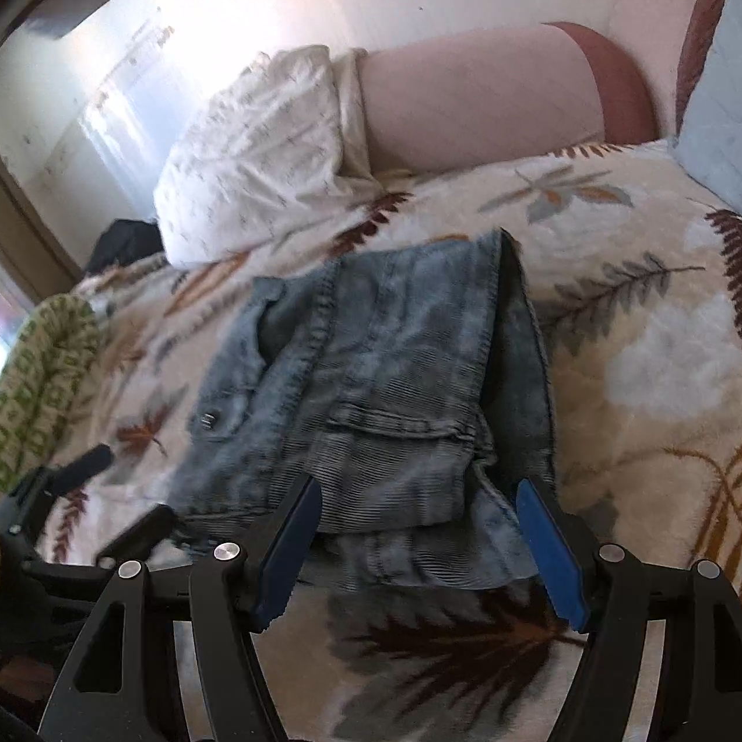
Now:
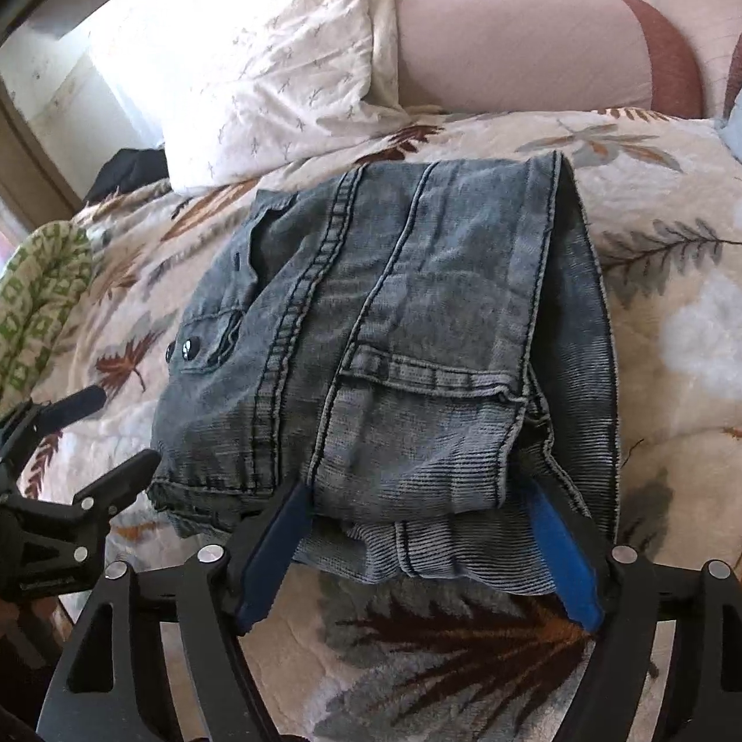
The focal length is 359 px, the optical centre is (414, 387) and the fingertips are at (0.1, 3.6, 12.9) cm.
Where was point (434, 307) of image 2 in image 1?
[400, 376]
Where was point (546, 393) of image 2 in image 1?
[494, 432]
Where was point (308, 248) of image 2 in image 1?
[302, 335]
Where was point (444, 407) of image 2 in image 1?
[409, 445]
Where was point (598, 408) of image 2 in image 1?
[539, 442]
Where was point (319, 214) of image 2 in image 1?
[309, 306]
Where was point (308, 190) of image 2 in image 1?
[297, 279]
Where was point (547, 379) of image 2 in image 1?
[496, 423]
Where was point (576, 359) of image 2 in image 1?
[520, 406]
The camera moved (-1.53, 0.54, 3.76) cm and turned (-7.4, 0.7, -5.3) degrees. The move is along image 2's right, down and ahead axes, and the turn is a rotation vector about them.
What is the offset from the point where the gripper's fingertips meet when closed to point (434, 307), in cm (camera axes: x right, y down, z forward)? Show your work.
Match in image 1: (400, 376)
Lens distortion: small
Without the rotation = (400, 376) rotated by (7.4, -0.7, 5.3) degrees = (399, 328)
Parallax in x = 399 − 434 = -35 px
Pixels from centre = 399 − 414 = -15 px
Depth = (focal length × move right − pixels from centre × move ahead) / parallax = (359 × (-1.53) − (-15) × 3.76) / (-35) = (-549.27 − (-56.4)) / (-35) = -492.87 / (-35) = 14.1 cm
Right of the camera = (x − centre x) × depth / focal length = (434 − 414) × 14.1 / 359 = 0.8 cm
Down from the camera = (y − centre y) × depth / focal length = (307 − 387) × 14.1 / 359 = -3.1 cm
From the fingertips = (right, down, depth) − fingertips = (0.8, -3.1, 14.1) − (0.1, 3.6, 12.9) = (0.7, -6.7, 1.2) cm
Between the fingers? no
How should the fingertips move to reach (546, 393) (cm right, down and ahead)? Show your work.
Match in image 1: (494, 432)
Lens distortion: small
Without the rotation = (494, 432) rotated by (7.4, -0.7, 5.3) degrees = (486, 392)
Parallax in x = 486 − 546 = -60 px
Pixels from centre = 486 − 414 = 72 px
Depth = (focal length × move right − pixels from centre × move ahead) / parallax = (359 × (-1.53) − 72 × 3.76) / (-60) = (-549.27 − 270.72) / (-60) = -819.99 / (-60) = 13.7 cm
Right of the camera ≈ 5.3 cm
Down from the camera ≈ 0.2 cm
From the fingertips = (right, down, depth) − fingertips = (5.3, 0.2, 13.7) − (0.1, 3.6, 12.9) = (5.2, -3.4, 0.8) cm
Between the fingers? no
